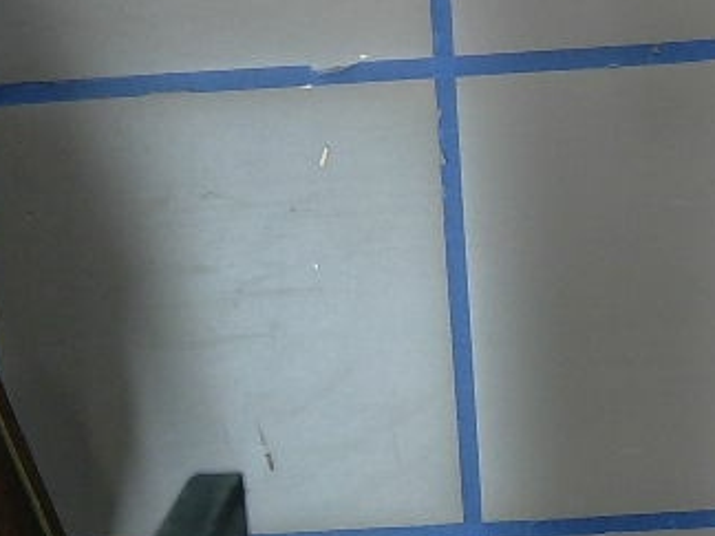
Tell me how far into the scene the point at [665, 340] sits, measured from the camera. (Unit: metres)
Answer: 0.494 m
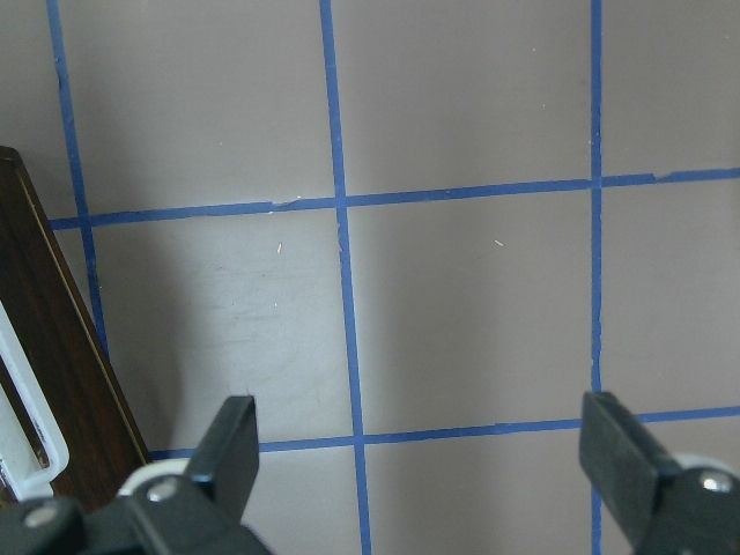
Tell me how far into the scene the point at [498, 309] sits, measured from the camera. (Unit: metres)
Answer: 0.516 m
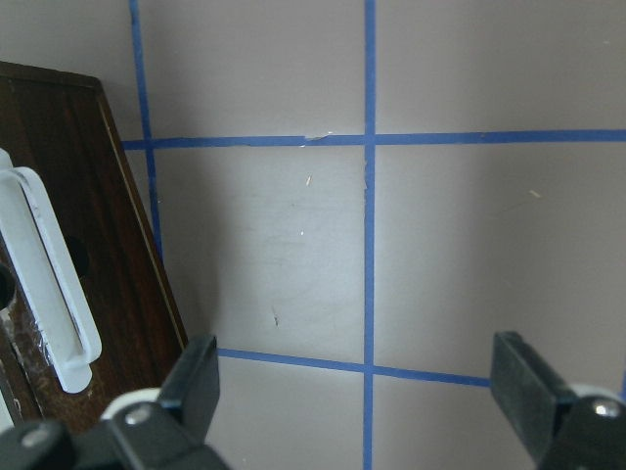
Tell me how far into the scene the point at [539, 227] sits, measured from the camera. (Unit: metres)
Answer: 0.404 m
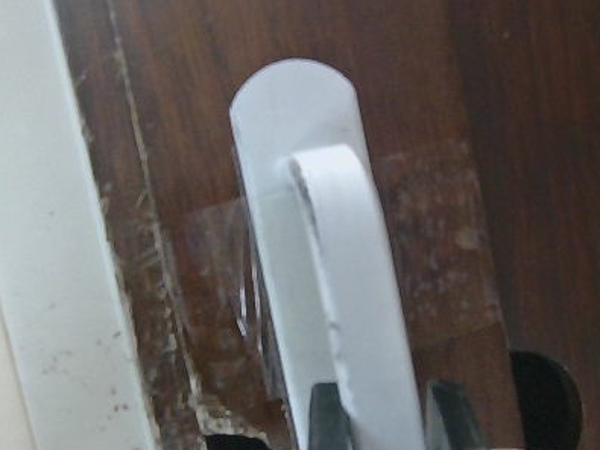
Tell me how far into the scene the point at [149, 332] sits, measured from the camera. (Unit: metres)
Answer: 0.173 m
